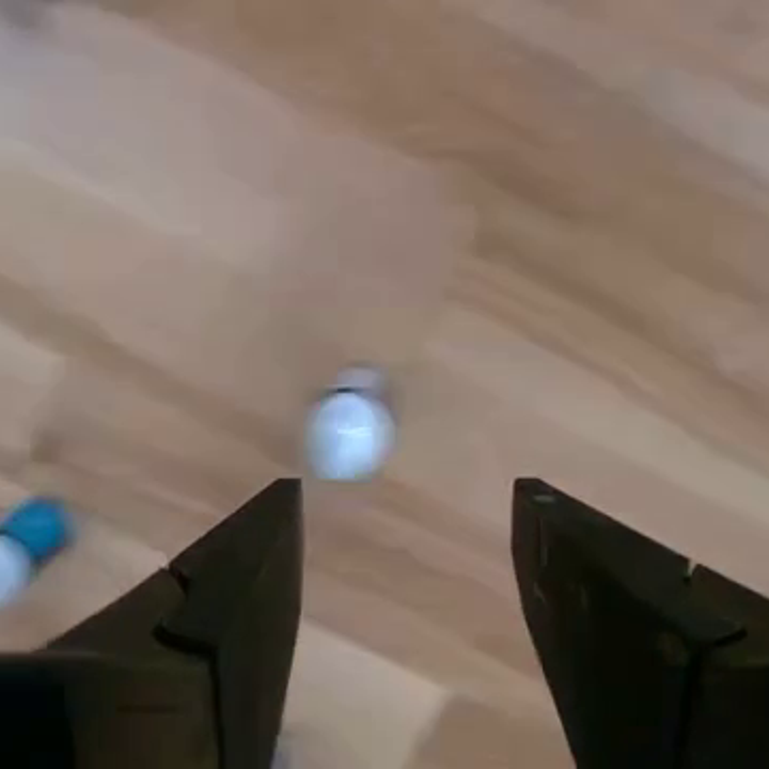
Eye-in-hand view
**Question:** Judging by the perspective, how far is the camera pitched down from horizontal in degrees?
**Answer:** 76°

